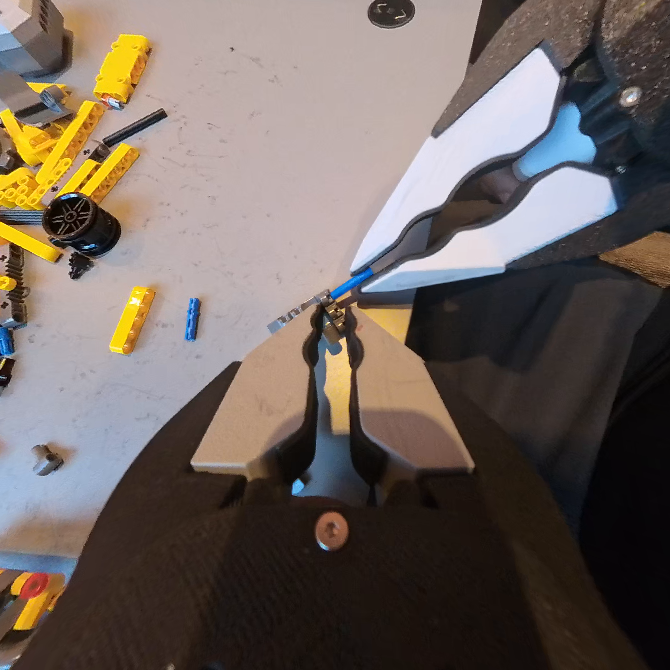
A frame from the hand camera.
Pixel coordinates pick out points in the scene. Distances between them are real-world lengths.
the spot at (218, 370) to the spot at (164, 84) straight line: 8.7in
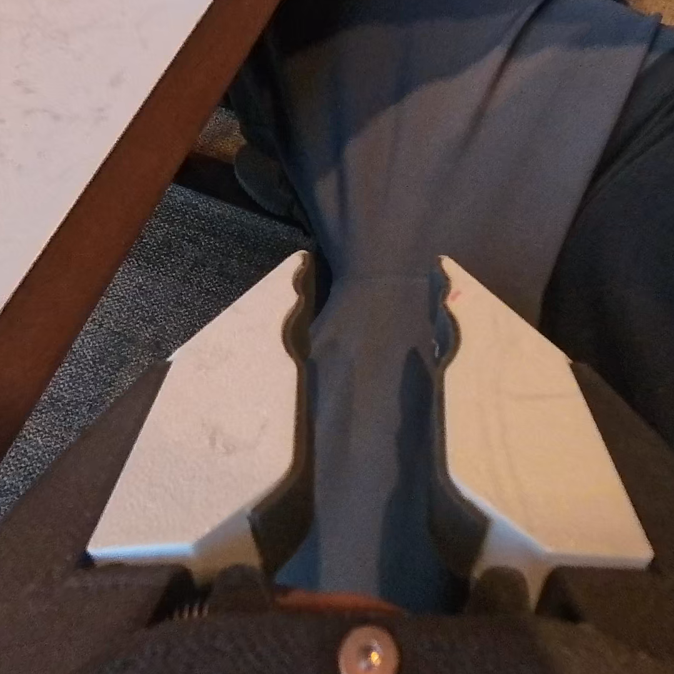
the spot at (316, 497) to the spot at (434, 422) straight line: 4.2in
